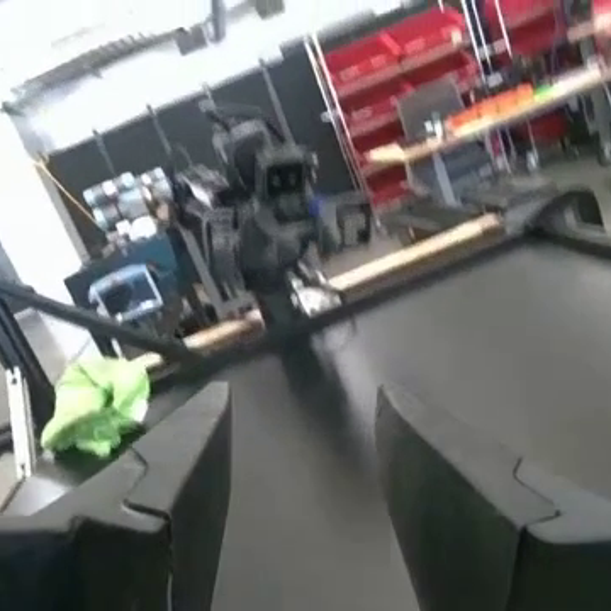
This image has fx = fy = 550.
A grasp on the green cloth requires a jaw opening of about 11.4 cm.
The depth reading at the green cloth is 67.6 cm.
